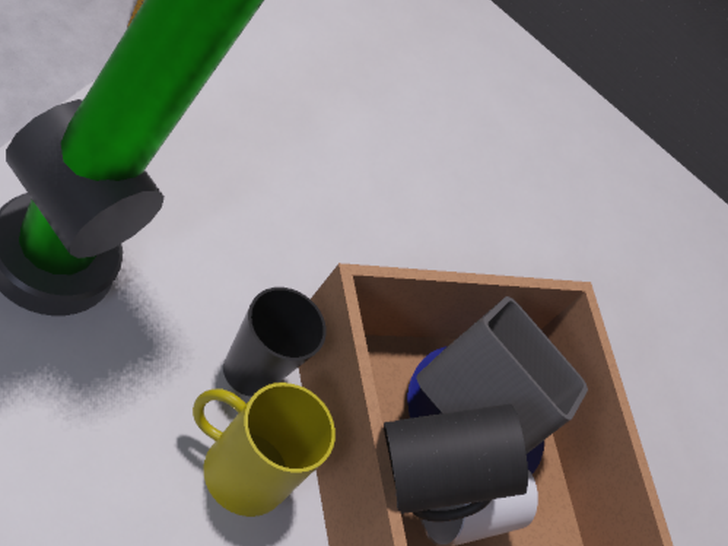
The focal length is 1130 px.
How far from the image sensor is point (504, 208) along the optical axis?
4.509 feet

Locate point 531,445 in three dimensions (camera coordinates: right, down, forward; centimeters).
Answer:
(15.6, 16.0, 103.8)

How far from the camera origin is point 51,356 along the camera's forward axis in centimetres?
102.2

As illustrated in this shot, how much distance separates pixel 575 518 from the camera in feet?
3.85

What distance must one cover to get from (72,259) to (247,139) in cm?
30.6

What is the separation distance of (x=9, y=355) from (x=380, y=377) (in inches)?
14.25

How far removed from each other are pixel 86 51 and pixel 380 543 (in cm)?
162.0

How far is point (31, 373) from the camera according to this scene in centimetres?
100.6

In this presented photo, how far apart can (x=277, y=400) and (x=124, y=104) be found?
29.7cm

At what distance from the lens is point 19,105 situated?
7.137 ft

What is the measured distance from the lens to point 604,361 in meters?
1.15

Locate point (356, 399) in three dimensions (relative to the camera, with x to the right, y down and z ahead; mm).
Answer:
(-6, 113, 1010)

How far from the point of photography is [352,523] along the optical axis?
1.00m

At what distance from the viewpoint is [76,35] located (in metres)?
2.32

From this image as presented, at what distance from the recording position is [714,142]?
153.2 centimetres

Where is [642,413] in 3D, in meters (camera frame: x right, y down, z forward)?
(0.325, 0.164, 1.298)
